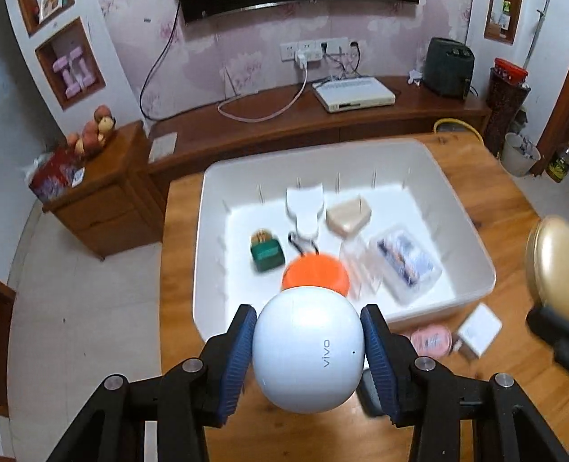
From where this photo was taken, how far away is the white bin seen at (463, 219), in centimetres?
around 27.5 cm
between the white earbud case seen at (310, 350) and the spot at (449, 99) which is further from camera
the spot at (449, 99)
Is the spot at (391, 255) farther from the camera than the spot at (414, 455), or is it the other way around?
the spot at (391, 255)
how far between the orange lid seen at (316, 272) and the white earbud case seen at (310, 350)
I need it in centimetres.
around 21.5 cm
